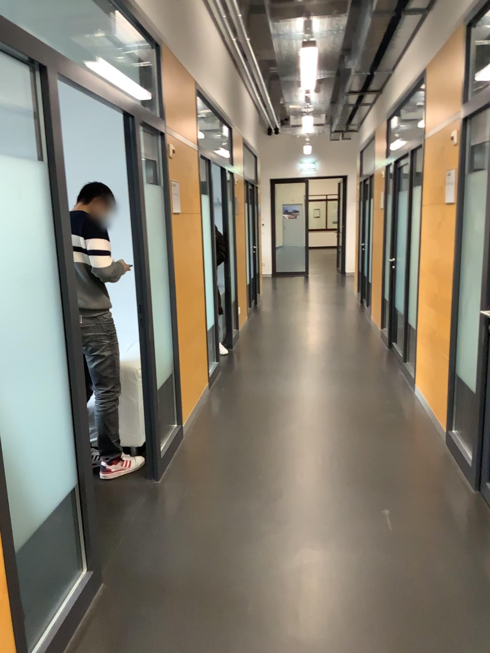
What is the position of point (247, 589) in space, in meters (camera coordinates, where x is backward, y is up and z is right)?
(-2.26, -1.13, 0.02)

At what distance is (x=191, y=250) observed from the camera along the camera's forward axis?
3938 millimetres

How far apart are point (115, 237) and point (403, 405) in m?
2.66

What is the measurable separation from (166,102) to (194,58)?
0.85m

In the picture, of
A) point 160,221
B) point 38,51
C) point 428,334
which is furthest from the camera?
point 428,334

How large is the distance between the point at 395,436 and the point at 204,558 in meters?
1.83

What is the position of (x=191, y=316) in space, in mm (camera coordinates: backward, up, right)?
(-3973, 22, -385)

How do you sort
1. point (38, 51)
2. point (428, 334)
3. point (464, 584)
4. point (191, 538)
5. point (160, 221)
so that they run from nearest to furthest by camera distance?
point (38, 51)
point (464, 584)
point (191, 538)
point (160, 221)
point (428, 334)

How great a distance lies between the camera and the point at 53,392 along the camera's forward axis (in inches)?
76.8

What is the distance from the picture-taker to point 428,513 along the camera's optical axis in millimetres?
2812

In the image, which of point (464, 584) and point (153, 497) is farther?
point (153, 497)

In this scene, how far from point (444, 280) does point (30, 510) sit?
2.85m

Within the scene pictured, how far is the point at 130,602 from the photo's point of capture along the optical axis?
2207 millimetres

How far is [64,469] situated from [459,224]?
271 centimetres

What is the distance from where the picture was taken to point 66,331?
206cm

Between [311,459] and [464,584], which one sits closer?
[464,584]

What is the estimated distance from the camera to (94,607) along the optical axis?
7.18 feet

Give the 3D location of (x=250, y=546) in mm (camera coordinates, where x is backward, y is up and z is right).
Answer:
(-2559, -1070, 29)

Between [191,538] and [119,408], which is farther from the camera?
[119,408]

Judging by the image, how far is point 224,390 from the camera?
4.88 metres

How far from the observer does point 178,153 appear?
3.75 metres

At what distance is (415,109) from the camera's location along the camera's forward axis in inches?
186

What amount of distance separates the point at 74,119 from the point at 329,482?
3.03 metres
